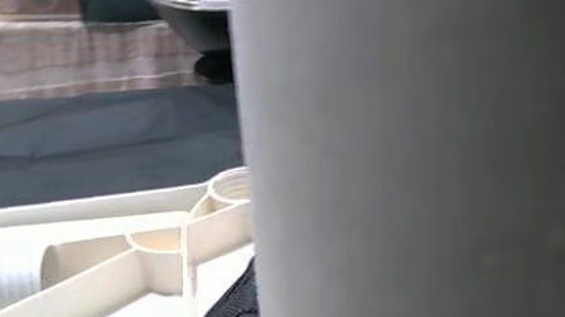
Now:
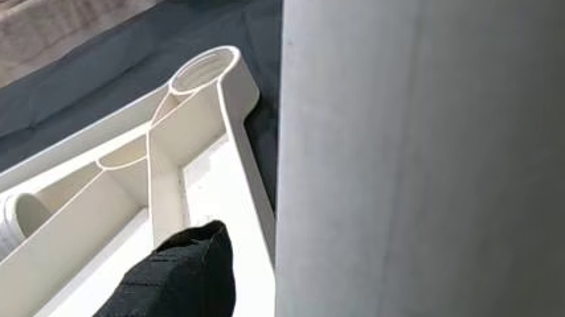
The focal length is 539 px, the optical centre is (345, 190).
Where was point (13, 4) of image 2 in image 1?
[18, 20]
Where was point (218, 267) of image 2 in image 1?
on the gripper
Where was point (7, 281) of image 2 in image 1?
out of view
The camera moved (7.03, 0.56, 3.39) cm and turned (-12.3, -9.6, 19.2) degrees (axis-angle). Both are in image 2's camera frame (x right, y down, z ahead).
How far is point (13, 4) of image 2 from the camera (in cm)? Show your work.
Match in image 1: (18, 20)
Lens distortion: small
With the camera's turn undone = (18, 20) rotated by (12.3, 9.6, -19.2) degrees = (58, 11)
Shift in x = 58 - 13 = 45 px
Pixels from centre = 58 - 345 = -287 px
Depth = (focal length * move right - pixels from centre * move ahead) / shift = (539 * 7.03 - (-287) * 3.39) / 45 = (3789.17 - (-972.93)) / 45 = 4762.1 / 45 = 105.8 cm
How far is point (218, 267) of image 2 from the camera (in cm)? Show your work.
Match in image 1: it moves with the camera, so can't triangulate
Depth ≈ 9.6 cm
